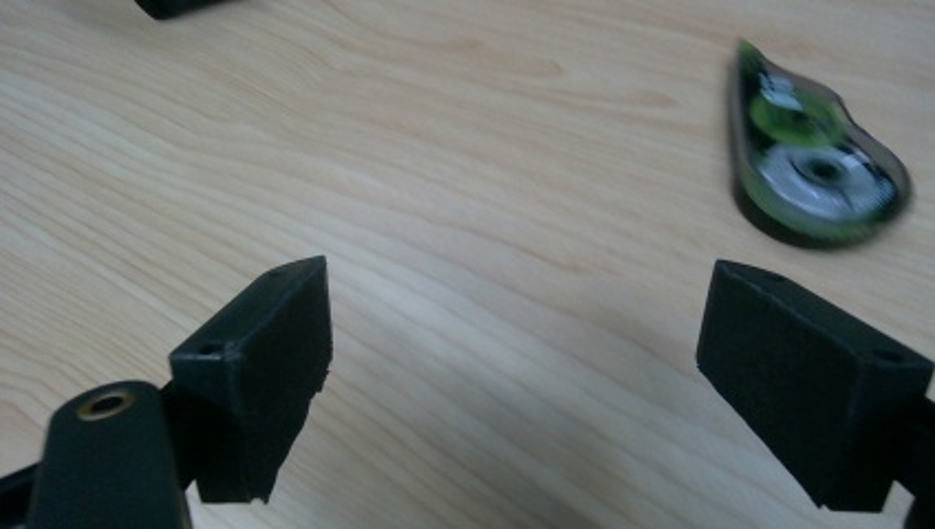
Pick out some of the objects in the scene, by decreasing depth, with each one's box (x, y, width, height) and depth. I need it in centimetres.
1. green correction tape dispenser: [730, 42, 181, 205]; 15.3 cm
2. black plastic object: [697, 260, 238, 251]; 7.8 cm
3. black plastic object: [163, 258, 170, 245]; 7.5 cm

